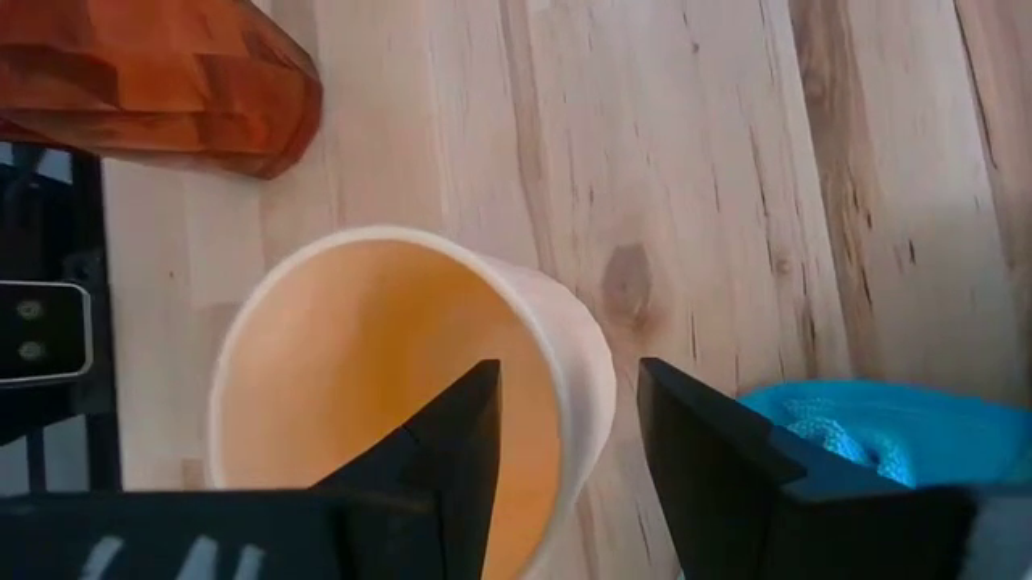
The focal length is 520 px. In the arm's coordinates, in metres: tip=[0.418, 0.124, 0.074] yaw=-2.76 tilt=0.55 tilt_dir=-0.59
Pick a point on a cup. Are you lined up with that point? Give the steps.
Cup: at (371, 319)
Going straight down, the gripper lands at: (633, 363)
Error right in the picture ≈ -0.056 m
Error up in the picture ≈ 0.014 m
Picture right, in the arm's axes = (cos(yaw), sin(yaw)) = (cos(-2.76), sin(-2.76)) = (-0.928, -0.372)
Picture up, in the arm's axes = (-sin(yaw), cos(yaw)) = (0.372, -0.928)
Move = error right * picture right + error up * picture up = -0.056 * (-0.928, -0.372) + 0.014 * (0.372, -0.928) = (0.057, 0.008) m
New position = tip + move = (0.418, 0.124) + (0.057, 0.008) = (0.475, 0.132) m
Distance to move = sqrt(0.057^2 + 0.008^2) = 0.058 m
Lined up (within 0.02 m)? 0.058 >= 0.02, so no
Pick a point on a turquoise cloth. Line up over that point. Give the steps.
Turquoise cloth: at (932, 437)
Going straight down, the gripper lands at: (633, 363)
Error right in the picture ≈ 0.085 m
Error up in the picture ≈ -0.018 m
Picture right, in the arm's axes = (cos(yaw), sin(yaw)) = (cos(-2.76), sin(-2.76)) = (-0.928, -0.372)
Picture up, in the arm's axes = (-sin(yaw), cos(yaw)) = (0.372, -0.928)
Move = error right * picture right + error up * picture up = 0.085 * (-0.928, -0.372) + (-0.018) * (0.372, -0.928) = (-0.086, -0.015) m
New position = tip + move = (0.418, 0.124) + (-0.086, -0.015) = (0.332, 0.109) m
Distance to move = sqrt((-0.086)^2 + (-0.015)^2) = 0.087 m
Already lined up (within 0.02 m)? 0.087 >= 0.02, so no
